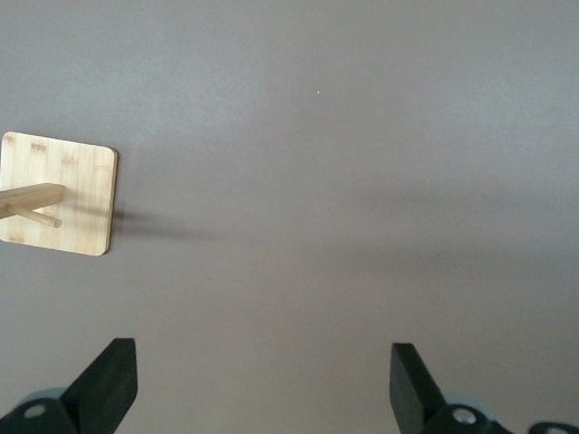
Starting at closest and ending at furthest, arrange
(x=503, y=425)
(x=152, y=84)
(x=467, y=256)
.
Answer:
(x=152, y=84)
(x=467, y=256)
(x=503, y=425)

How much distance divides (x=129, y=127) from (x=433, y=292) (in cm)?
50.7

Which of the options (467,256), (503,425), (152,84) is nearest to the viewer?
(152,84)

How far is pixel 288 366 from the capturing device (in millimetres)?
674

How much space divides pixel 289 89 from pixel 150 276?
0.34 meters

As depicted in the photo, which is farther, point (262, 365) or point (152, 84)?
point (262, 365)

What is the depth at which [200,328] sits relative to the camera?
66.4 centimetres

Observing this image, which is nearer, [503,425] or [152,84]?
[152,84]

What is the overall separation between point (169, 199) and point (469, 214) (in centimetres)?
44.0

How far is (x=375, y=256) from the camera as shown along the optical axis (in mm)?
643

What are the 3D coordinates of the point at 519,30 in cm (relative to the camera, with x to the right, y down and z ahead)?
(32.0, -25.9, 58.7)

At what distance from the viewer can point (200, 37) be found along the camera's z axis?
1.938ft

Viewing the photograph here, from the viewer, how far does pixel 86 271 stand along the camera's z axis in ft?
2.13

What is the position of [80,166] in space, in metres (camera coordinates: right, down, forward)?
(-0.298, -0.072, 0.613)

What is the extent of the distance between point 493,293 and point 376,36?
41.7 cm

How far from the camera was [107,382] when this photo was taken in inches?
5.17

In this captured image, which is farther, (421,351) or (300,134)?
(421,351)

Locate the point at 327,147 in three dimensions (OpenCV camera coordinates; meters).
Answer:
(0.054, -0.099, 0.616)

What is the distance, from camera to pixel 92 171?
614 mm

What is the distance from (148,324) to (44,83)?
381 mm

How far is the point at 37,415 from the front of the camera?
108 mm

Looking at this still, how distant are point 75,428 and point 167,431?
66.2cm

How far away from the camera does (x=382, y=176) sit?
62.3 centimetres
